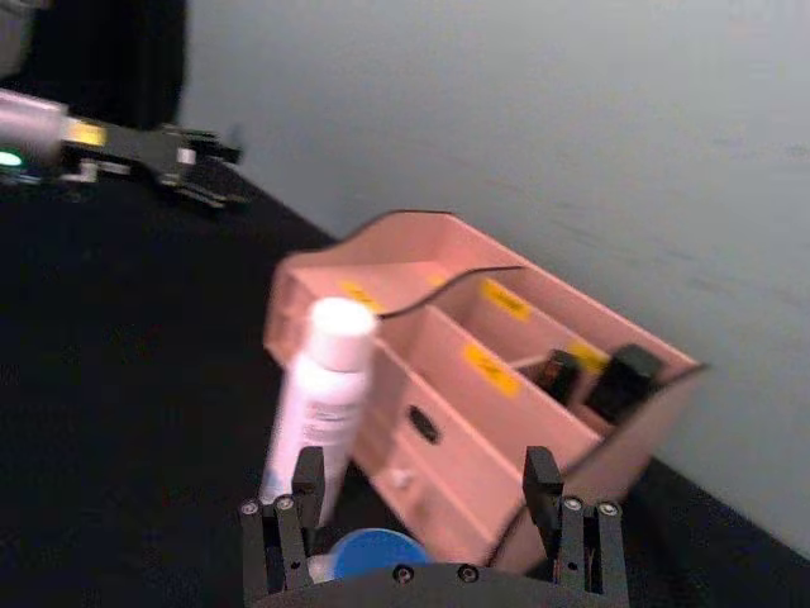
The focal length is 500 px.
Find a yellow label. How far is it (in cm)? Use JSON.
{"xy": [499, 376], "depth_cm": 33.9}
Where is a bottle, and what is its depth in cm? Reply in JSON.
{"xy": [327, 380], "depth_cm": 25.3}
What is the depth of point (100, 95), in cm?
88.4
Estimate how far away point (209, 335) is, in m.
0.45
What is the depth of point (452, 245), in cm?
51.3
